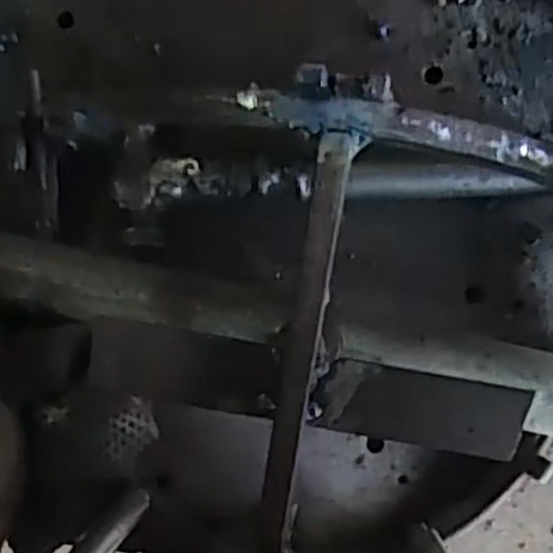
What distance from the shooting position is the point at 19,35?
1.194 ft

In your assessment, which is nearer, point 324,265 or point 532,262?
point 324,265

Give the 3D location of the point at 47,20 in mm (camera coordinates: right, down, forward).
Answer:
(-100, -110, 365)

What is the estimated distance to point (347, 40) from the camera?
36.0 cm

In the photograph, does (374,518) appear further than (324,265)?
Yes

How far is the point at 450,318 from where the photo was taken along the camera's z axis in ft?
1.156

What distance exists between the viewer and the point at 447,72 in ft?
1.175

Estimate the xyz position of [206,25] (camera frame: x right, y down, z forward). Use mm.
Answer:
(-31, -108, 365)

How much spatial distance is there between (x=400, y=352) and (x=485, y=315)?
6.6 centimetres

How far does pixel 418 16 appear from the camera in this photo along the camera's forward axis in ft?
1.174

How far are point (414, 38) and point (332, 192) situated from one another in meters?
0.147

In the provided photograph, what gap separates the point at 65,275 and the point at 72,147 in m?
0.065

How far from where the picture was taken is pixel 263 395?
262 millimetres

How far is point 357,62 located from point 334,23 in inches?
0.76

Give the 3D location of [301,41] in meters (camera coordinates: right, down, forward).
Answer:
(0.011, -0.101, 0.362)

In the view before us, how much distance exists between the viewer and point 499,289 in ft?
1.159

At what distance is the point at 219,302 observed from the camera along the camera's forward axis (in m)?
0.312

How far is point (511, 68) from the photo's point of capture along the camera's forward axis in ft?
1.170

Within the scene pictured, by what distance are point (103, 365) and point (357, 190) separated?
13.0 cm

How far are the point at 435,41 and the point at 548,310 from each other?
0.126m
